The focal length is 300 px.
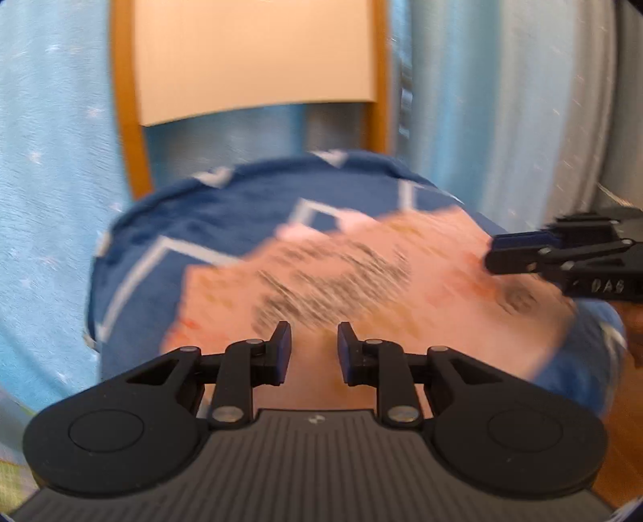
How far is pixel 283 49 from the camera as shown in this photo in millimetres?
298

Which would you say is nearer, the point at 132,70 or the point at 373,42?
the point at 132,70

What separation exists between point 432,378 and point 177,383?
2.91 inches

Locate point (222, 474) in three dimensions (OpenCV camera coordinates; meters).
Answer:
(-0.017, 0.040, 0.041)

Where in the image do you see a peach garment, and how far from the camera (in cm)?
[402, 289], 19.4 cm

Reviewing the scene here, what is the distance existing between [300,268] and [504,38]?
1.517ft

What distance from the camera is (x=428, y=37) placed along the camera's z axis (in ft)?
1.093

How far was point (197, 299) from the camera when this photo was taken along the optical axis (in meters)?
0.193

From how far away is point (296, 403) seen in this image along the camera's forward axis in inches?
5.39

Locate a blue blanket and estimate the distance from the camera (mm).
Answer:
(240, 212), 291 mm

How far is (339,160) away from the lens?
0.371 m

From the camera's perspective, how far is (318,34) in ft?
0.984

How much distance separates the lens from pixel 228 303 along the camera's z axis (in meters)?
0.193

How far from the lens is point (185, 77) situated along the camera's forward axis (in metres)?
0.270

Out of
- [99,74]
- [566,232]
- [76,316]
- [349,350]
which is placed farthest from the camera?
[76,316]

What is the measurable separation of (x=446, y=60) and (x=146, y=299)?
50.6 cm

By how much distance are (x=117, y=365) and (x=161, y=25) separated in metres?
0.339

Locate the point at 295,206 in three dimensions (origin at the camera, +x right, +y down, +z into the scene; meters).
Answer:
(-0.021, -0.049, 0.305)

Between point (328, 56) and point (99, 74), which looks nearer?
point (99, 74)
